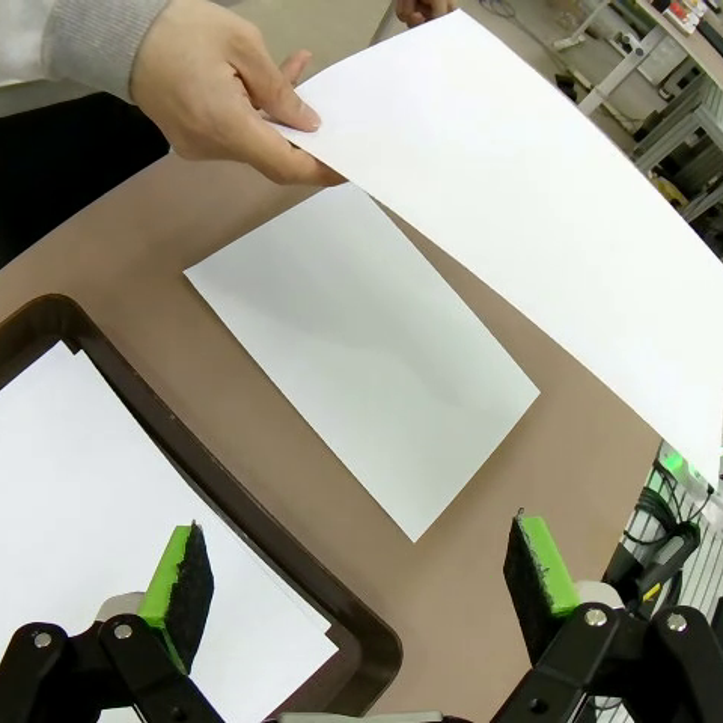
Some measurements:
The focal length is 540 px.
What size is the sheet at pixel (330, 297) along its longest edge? 294 mm
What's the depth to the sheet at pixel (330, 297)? 481 mm
